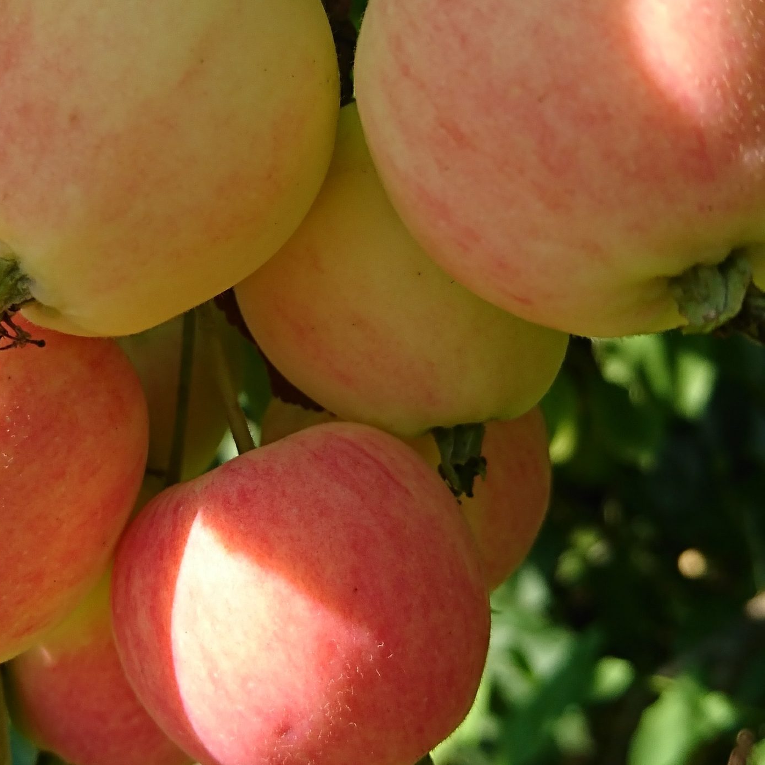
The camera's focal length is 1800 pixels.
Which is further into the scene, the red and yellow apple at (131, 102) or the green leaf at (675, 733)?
the green leaf
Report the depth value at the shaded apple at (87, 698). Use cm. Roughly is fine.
31 centimetres
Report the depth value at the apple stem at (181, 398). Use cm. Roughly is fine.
32 centimetres
